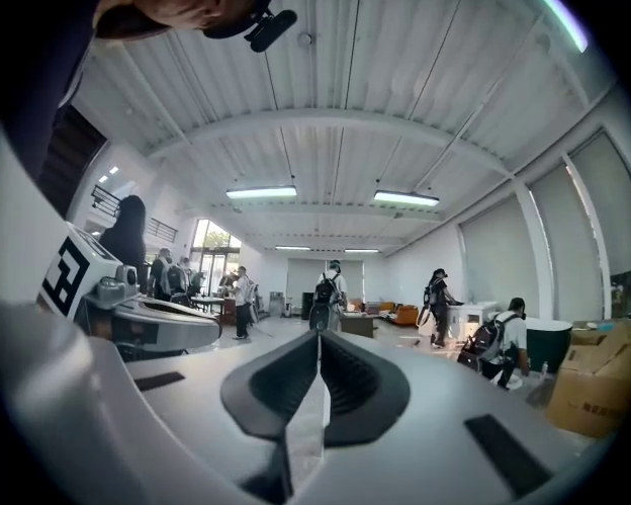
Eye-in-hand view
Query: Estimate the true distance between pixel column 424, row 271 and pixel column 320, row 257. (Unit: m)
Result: 3.55
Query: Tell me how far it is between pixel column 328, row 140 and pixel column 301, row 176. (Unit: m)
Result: 0.83
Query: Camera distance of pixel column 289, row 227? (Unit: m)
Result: 4.43
